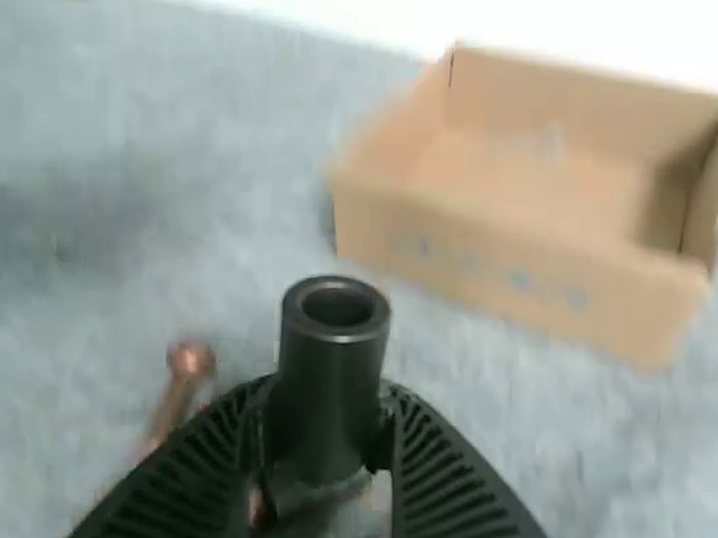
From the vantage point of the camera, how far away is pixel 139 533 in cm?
7.9

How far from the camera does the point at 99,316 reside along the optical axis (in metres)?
0.266

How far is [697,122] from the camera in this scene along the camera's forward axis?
0.313 meters

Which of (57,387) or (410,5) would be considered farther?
(410,5)

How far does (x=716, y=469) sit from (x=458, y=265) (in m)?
0.118

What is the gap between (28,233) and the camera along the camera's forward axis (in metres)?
0.309

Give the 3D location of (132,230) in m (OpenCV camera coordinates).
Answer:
(-0.118, -0.020, 0.310)

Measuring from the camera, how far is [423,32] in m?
0.452

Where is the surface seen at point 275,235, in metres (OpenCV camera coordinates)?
(-0.043, -0.017, 0.306)

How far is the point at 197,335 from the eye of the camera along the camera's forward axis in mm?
257

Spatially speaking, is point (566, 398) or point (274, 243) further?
point (274, 243)

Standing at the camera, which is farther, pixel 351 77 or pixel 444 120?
pixel 351 77

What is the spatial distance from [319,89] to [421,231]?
21.0cm

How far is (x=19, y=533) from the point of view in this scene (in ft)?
0.643

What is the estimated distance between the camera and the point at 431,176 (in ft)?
1.115

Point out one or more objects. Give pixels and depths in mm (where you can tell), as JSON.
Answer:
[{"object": "cardboard box", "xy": [534, 213]}, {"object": "black sleeve", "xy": [331, 358], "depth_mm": 101}]

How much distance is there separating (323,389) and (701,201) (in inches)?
9.92

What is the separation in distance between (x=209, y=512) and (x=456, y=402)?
0.520 feet
